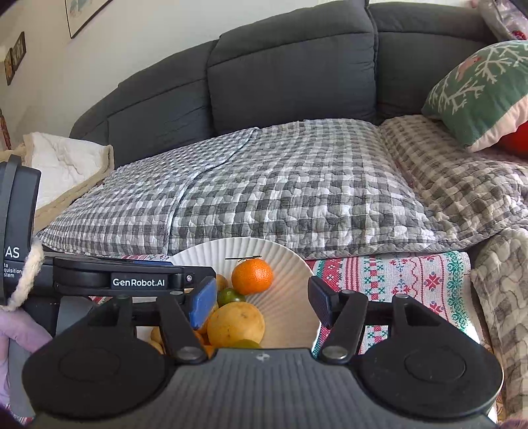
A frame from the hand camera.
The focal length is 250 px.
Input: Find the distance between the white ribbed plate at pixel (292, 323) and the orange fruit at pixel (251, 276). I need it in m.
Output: 0.057
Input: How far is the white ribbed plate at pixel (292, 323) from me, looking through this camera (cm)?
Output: 18.2
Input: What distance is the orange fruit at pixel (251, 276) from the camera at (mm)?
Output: 217
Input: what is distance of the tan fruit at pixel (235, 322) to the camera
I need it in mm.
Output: 178
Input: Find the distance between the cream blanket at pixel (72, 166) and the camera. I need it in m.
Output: 0.977
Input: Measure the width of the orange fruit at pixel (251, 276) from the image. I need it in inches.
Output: 1.5
